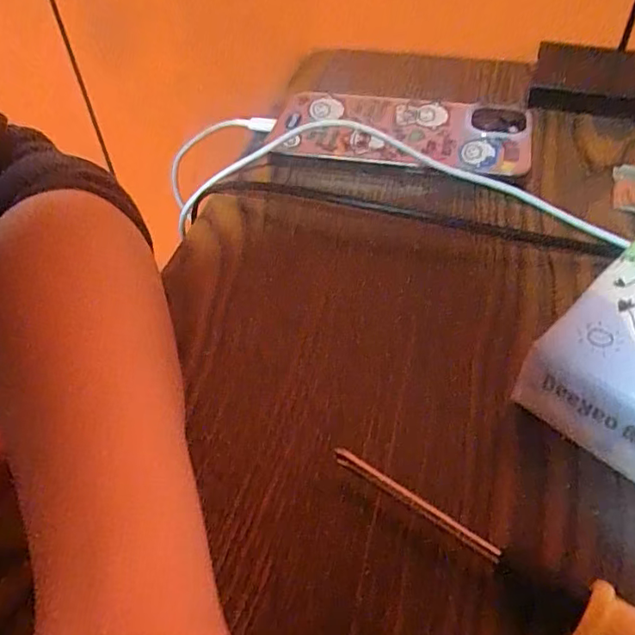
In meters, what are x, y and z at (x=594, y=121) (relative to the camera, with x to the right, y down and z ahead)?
(0.153, -0.108, 0.312)

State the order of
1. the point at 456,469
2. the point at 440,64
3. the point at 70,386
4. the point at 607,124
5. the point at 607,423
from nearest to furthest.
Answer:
the point at 607,423, the point at 456,469, the point at 70,386, the point at 607,124, the point at 440,64

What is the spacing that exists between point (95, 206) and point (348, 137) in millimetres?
142

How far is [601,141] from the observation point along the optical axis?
0.31 m

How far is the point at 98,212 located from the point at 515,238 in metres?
0.17

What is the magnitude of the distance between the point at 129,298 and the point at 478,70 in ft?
0.86

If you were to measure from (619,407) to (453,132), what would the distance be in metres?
0.18

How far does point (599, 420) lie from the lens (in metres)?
0.17

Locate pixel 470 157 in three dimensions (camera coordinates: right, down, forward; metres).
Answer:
(0.078, -0.082, 0.289)

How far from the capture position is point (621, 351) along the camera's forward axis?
0.553 ft

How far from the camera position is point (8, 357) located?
238 mm

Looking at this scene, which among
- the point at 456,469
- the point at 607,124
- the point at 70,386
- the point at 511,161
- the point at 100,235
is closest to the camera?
the point at 456,469

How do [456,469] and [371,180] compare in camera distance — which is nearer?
[456,469]

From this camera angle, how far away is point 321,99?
328 millimetres

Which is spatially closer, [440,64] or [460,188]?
[460,188]

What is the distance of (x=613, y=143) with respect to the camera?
1.007 ft

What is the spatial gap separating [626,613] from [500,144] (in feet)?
0.73

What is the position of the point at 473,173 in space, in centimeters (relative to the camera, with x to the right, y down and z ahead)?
(7.6, -7.1, 27.7)

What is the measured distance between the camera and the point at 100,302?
23.5 cm

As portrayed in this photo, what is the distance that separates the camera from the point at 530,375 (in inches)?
7.27

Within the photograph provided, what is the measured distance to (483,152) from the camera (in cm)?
29.0

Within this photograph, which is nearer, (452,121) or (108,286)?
(108,286)
